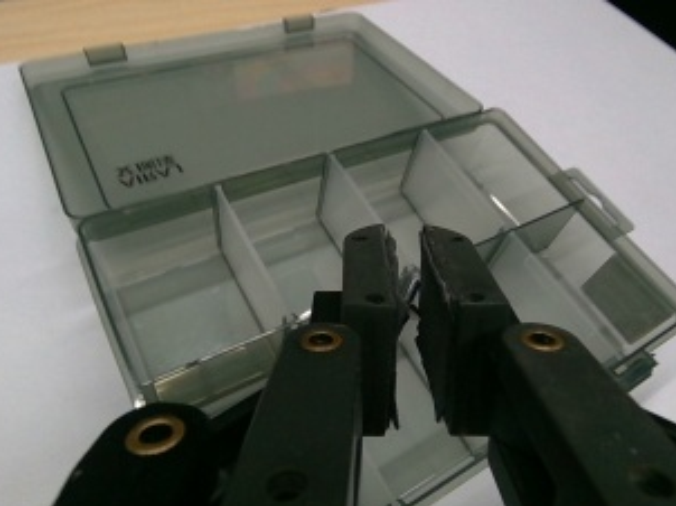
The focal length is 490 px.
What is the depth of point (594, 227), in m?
0.217
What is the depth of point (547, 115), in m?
0.322
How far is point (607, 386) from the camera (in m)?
0.062
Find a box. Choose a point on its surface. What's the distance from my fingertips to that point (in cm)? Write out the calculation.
Where the fingertips would meet: at (413, 301), depth ≈ 11.4 cm
Box: at (245, 142), depth ≈ 24.8 cm
Forward = object depth − fingertip depth = 24.8 − 11.4 = 13.4 cm
Right of the fingertips ≈ -7.4 cm
Down from the fingertips ≈ -7.2 cm
Distance = √(forward² + right² + down²) = √(13.4² + (-7.4)² + (-7.2)²) = 16.9 cm
